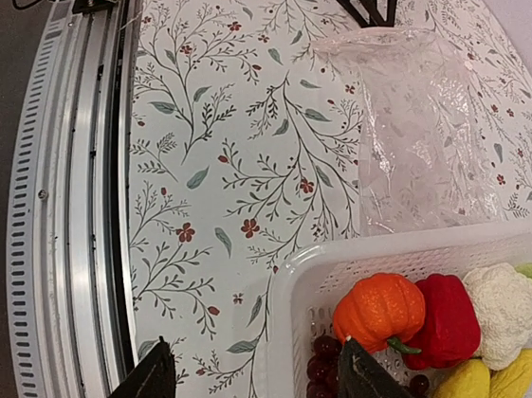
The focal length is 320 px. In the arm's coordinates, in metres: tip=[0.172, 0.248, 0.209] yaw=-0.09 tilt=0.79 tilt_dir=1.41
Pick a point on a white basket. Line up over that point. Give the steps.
White basket: at (326, 268)
Going straight down, the gripper lands at: (240, 321)
Error right in the picture ≈ 0.057 m
Error up in the picture ≈ 0.038 m
Picture right, in the arm's axes = (cos(yaw), sin(yaw)) = (cos(-0.09), sin(-0.09)) = (0.996, -0.090)
Picture up, in the arm's axes = (-sin(yaw), cos(yaw)) = (0.090, 0.996)
Move = error right × picture right + error up × picture up = 0.057 × (0.996, -0.090) + 0.038 × (0.090, 0.996) = (0.060, 0.033) m
New position = tip + move = (0.172, 0.248) + (0.060, 0.033) = (0.232, 0.281) m
Length of the move = √(0.060² + 0.033²) = 0.068 m
Lined up before moving (within 0.02 m)? 0.068 ≥ 0.02, so no
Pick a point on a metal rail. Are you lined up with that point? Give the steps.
Metal rail: at (89, 202)
Going straight down, the gripper lands at: (240, 321)
Error right in the picture ≈ -0.158 m
Error up in the picture ≈ 0.115 m
Picture right, in the arm's axes = (cos(yaw), sin(yaw)) = (cos(-0.09), sin(-0.09)) = (0.996, -0.090)
Picture up, in the arm's axes = (-sin(yaw), cos(yaw)) = (0.090, 0.996)
Move = error right × picture right + error up × picture up = -0.158 × (0.996, -0.090) + 0.115 × (0.090, 0.996) = (-0.147, 0.129) m
New position = tip + move = (0.172, 0.248) + (-0.147, 0.129) = (0.025, 0.377) m
Length of the move = √((-0.147)² + 0.129²) = 0.196 m
Lined up (within 0.02 m)? 0.196 ≥ 0.02, so no
